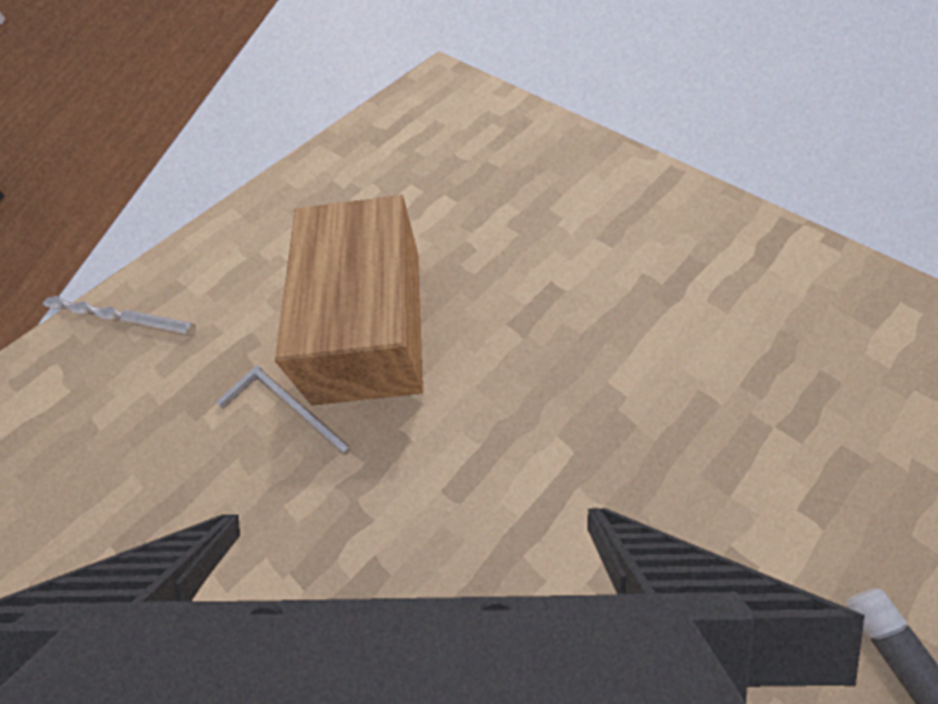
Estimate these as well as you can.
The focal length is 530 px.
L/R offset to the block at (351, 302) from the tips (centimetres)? left 2.5
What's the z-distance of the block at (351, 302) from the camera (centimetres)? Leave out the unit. 17.8
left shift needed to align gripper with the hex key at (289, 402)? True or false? True.
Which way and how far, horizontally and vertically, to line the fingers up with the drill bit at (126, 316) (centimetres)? left 13.2, up 3.8
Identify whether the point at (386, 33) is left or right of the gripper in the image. left
